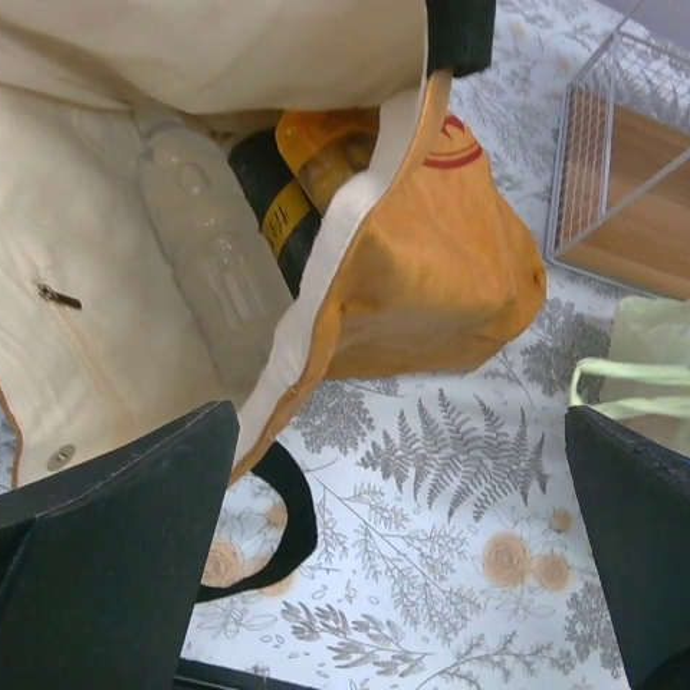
From the tips of the fingers, how far is it to the black strap located at 293,518 in centimeters?
27.0 cm

how far from the brown bag located at 430,288 are the gripper tips right now
(in centimeters)
9.7 cm

